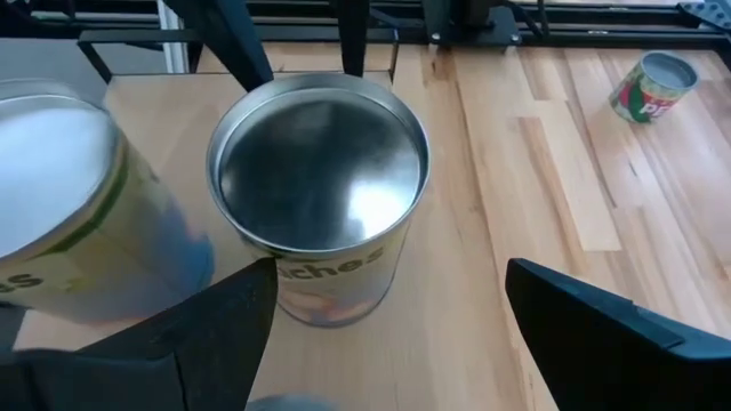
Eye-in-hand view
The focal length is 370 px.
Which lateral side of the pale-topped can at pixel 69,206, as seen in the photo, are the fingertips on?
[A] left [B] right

B

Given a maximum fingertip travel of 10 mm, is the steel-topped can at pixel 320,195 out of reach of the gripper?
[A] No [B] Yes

B

